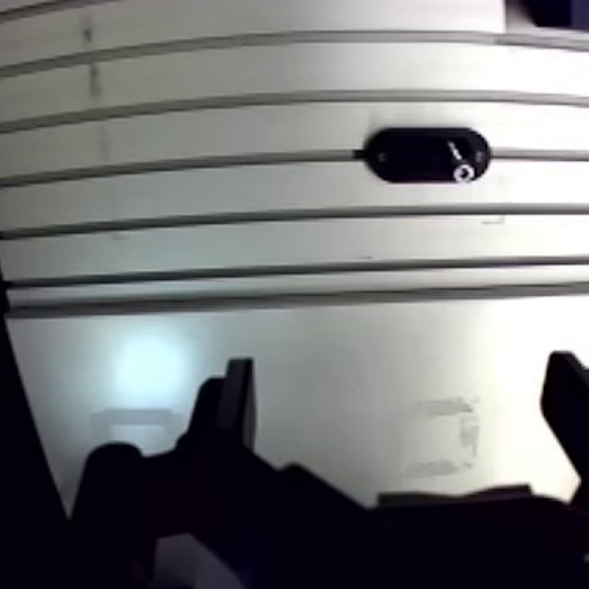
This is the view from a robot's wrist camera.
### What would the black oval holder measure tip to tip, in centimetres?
I'd say 11.4 cm.

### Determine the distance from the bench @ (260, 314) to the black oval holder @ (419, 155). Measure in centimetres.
Approximately 19.5 cm.

